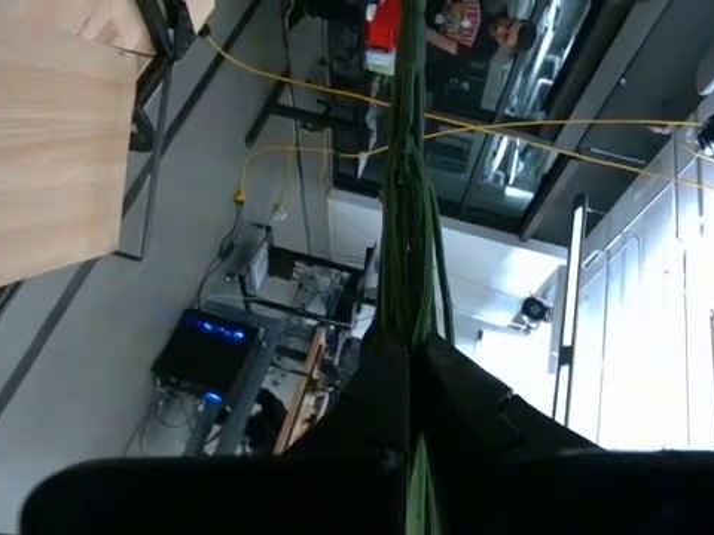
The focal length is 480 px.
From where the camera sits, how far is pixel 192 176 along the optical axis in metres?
2.733

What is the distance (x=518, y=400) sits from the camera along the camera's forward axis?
0.233ft

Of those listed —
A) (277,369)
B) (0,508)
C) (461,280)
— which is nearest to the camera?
(0,508)

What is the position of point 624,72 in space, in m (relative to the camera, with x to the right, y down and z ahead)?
(2.111, -1.546, 3.709)

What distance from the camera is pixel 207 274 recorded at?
10.826ft

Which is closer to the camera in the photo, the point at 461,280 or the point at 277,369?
the point at 277,369

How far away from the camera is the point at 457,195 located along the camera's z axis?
548.0 centimetres

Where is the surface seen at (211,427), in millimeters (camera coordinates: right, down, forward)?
(-932, 1032, 3124)

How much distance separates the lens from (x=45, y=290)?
1869 mm

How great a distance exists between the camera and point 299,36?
3.689 m

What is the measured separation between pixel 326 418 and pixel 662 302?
168.43 inches

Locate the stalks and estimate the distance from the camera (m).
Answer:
(409, 195), 0.106 m

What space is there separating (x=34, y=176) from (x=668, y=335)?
4029 millimetres

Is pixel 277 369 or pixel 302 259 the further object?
pixel 302 259

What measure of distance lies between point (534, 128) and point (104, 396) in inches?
158.05

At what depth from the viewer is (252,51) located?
118.48 inches

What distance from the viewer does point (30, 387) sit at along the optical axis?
6.338ft

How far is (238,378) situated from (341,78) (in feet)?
8.262
